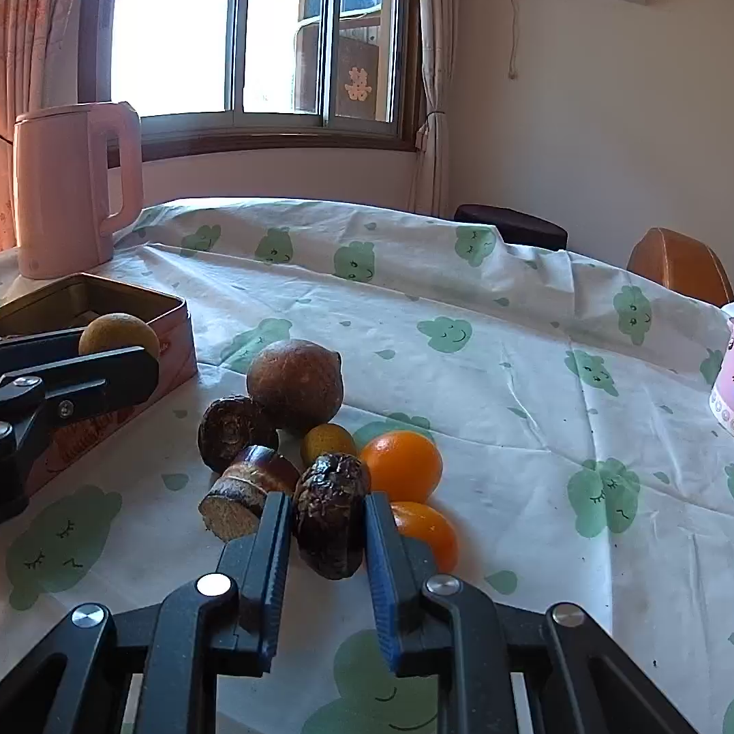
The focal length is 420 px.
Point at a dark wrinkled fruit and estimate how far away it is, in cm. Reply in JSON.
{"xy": [330, 533], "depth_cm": 11.3}
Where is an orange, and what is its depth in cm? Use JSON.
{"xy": [414, 518], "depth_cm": 13.9}
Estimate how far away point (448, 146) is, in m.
1.994
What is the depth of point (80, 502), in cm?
16.7
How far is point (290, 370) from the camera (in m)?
0.191
